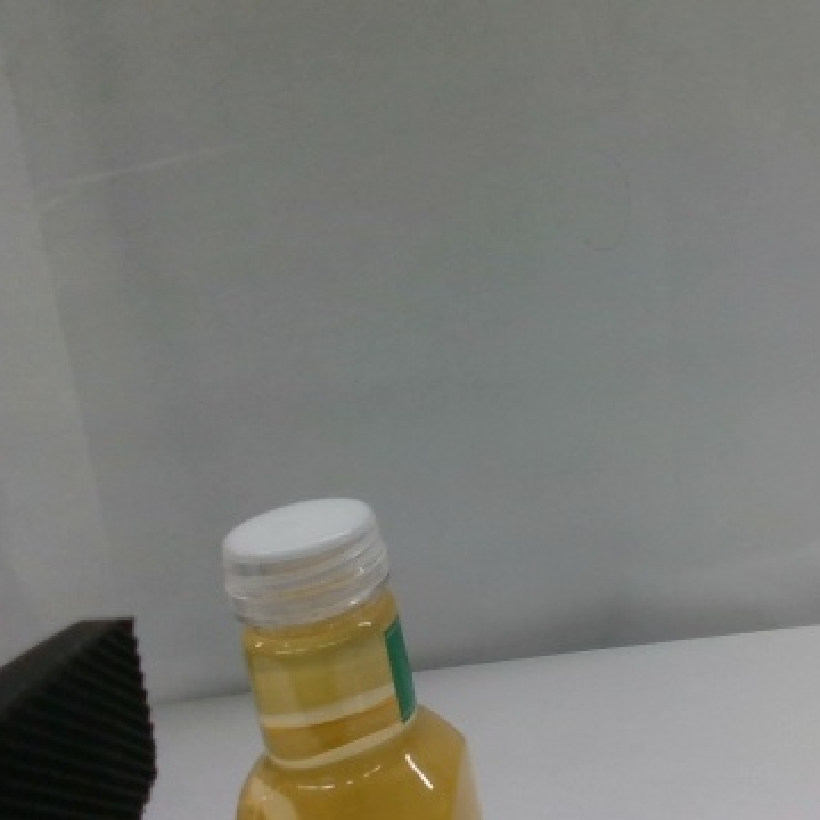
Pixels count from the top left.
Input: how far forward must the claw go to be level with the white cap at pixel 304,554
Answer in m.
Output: about 0.112 m
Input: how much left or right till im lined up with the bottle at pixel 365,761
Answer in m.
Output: left: 0.047 m
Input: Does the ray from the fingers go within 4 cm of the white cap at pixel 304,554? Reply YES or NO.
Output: NO
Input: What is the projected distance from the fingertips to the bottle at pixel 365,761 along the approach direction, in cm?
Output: about 10.3 cm
